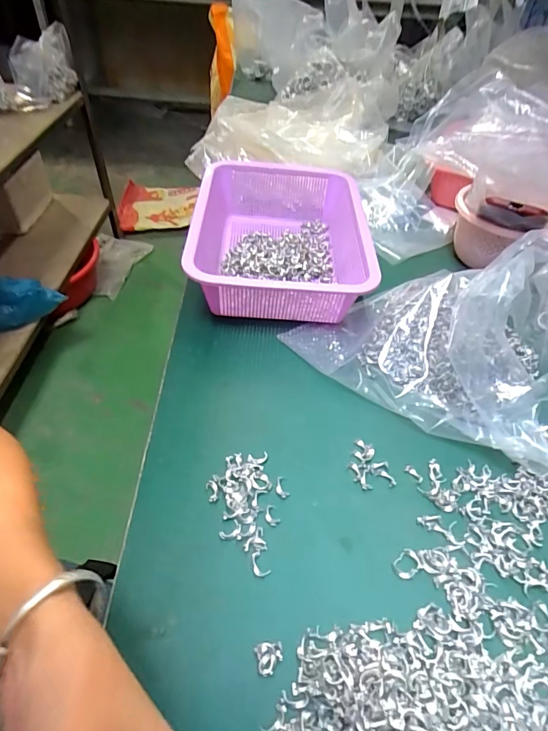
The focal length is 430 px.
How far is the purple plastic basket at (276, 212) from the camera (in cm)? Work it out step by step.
Opposite edges: (181, 254), (376, 255)
Actual span ~ 26.7 cm
Span in pixels = sqrt((376 - 181)**2 + (255 - 254)**2) = 195 px
Depth = focal length * actual span / span in pixels = 430 * 26.7 / 195 = 58.9 cm
